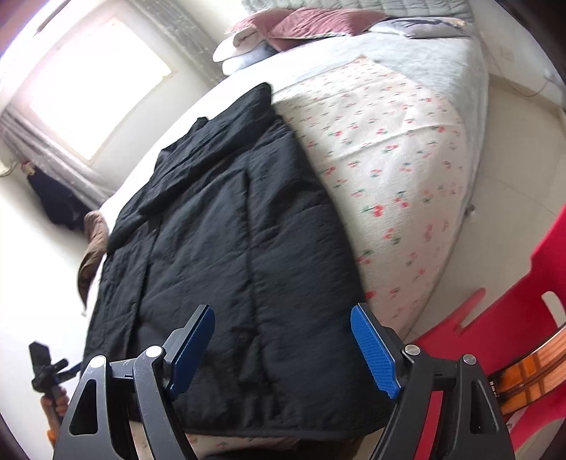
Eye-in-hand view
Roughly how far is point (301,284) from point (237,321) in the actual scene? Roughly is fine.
6 centimetres
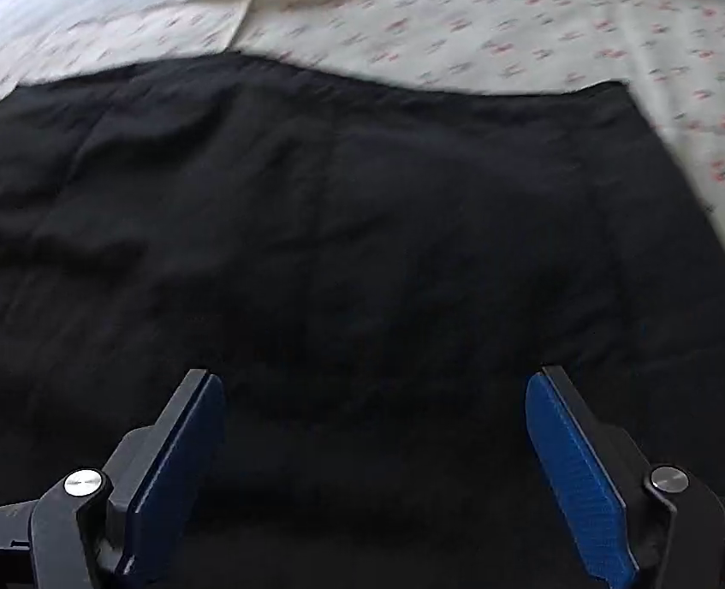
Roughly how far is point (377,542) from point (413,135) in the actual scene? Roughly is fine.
17 centimetres
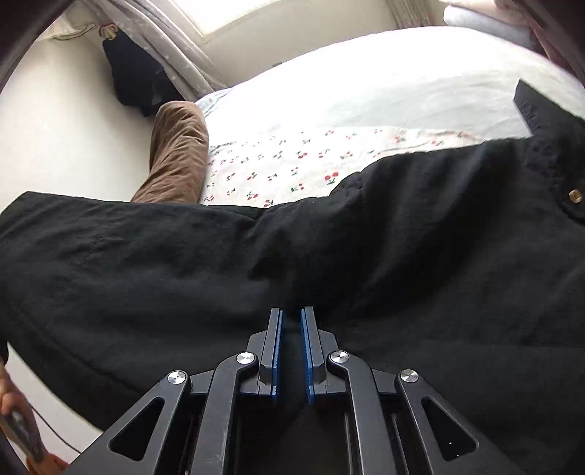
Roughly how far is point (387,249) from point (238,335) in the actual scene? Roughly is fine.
9 centimetres
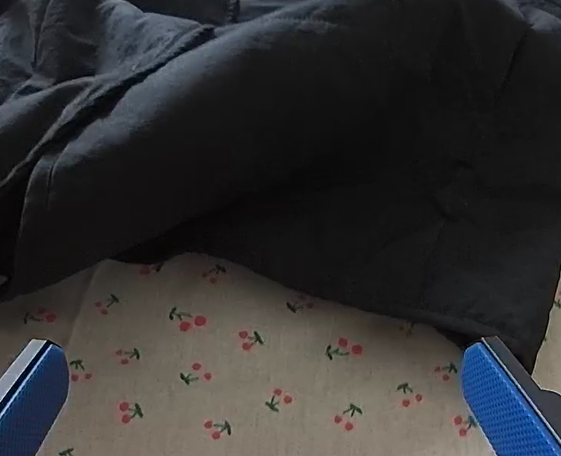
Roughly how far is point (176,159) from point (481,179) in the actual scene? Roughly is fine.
17 centimetres
